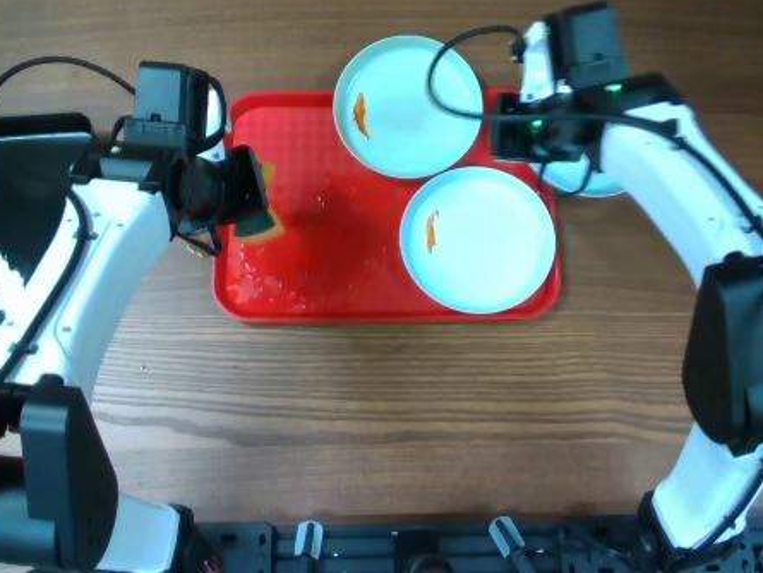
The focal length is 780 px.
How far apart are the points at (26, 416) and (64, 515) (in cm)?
6.1
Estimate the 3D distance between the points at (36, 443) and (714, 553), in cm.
56.3
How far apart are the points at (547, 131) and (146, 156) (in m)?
0.380
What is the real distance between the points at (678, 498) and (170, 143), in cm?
51.1
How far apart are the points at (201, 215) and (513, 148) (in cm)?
31.6
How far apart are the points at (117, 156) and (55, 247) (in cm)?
9.8
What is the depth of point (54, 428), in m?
0.412
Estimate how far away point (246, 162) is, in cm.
74.5
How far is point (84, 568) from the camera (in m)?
0.448
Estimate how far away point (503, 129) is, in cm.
78.8
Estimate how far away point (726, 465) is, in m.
0.555
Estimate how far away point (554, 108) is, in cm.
75.6
